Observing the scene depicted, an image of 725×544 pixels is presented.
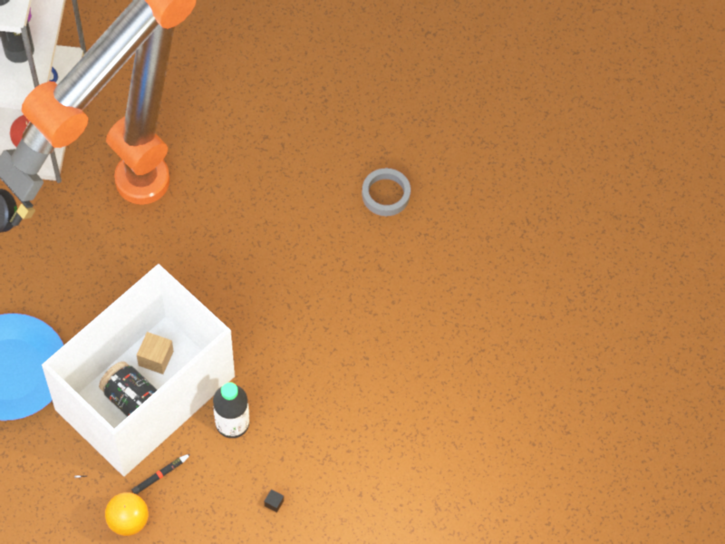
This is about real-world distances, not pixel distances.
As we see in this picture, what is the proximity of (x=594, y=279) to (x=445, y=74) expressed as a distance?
22.56 inches

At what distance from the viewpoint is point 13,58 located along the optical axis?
4.048 meters

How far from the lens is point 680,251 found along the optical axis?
4.240 m

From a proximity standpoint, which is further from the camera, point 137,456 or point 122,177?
point 122,177

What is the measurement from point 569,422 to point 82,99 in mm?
1149

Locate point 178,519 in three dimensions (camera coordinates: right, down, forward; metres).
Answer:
(-0.357, 0.479, 3.959)

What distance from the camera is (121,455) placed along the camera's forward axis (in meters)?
3.907

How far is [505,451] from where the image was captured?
403.6 cm

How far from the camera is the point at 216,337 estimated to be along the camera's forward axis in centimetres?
397.7

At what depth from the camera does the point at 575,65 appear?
4437mm

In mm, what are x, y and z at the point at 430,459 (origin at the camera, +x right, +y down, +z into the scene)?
(135, 368, 4025)

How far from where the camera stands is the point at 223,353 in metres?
3.953

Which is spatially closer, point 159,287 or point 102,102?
point 159,287

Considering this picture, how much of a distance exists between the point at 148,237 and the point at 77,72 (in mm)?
541

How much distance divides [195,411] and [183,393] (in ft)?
0.427

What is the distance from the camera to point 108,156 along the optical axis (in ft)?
14.152
